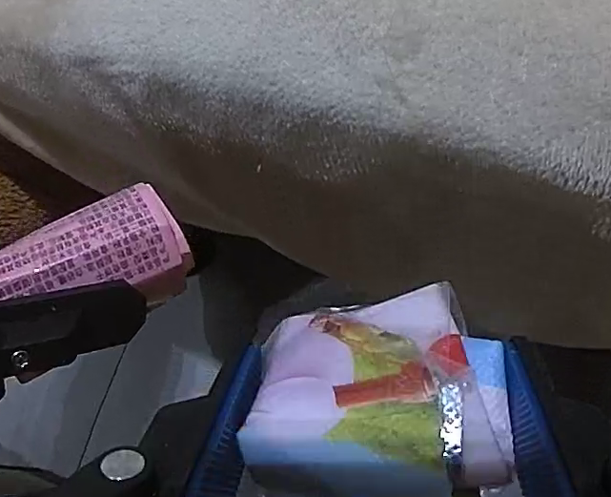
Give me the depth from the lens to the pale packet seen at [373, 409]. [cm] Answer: 10 centimeters or so.
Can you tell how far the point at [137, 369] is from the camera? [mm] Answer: Its depth is about 674 millimeters.
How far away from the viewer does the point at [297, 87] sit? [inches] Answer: Its depth is about 6 inches.
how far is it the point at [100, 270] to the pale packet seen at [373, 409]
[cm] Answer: About 9 centimeters apart.
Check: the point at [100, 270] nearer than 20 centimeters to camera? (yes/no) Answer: yes
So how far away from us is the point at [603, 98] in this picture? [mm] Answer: Looks like 115 millimeters.
